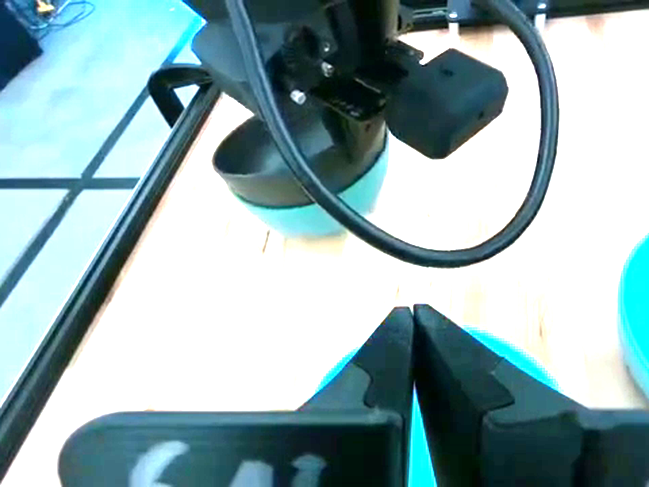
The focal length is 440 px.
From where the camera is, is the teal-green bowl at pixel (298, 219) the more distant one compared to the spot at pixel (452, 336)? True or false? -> True.
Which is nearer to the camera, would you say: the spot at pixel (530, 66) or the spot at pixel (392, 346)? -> The spot at pixel (392, 346).
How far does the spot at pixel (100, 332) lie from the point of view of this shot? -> 416 mm.
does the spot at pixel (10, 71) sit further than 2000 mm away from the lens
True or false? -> True.
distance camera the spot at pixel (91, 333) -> 418 mm.
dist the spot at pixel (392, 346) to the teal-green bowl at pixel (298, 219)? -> 285 mm.
